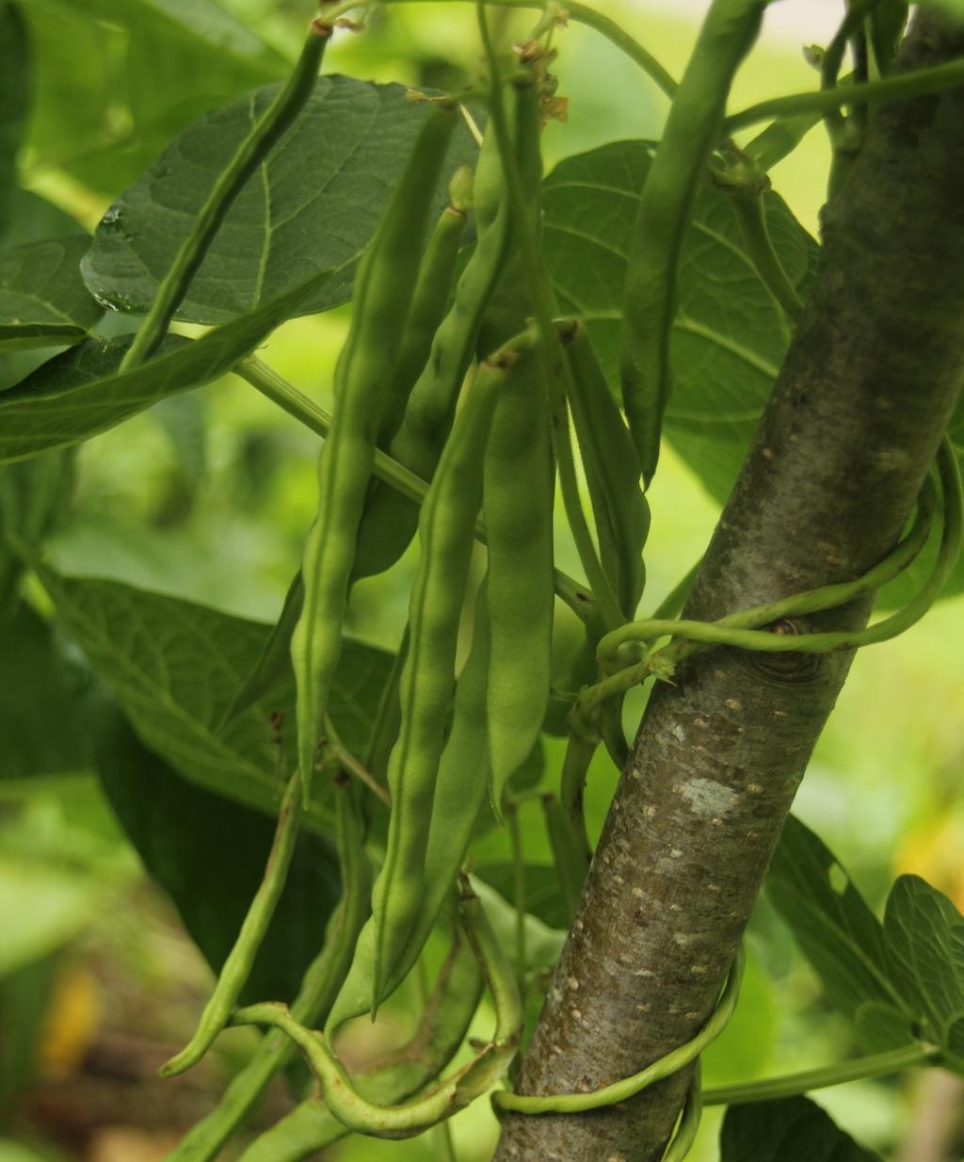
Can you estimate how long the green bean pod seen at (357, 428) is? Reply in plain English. 13.1 cm end to end.
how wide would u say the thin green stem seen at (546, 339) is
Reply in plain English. The thin green stem seen at (546, 339): about 0.3 cm.
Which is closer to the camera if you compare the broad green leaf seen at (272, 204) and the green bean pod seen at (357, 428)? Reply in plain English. Pretty sure it's the green bean pod.
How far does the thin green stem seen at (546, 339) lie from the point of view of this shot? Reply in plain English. Its depth is about 35.7 cm.
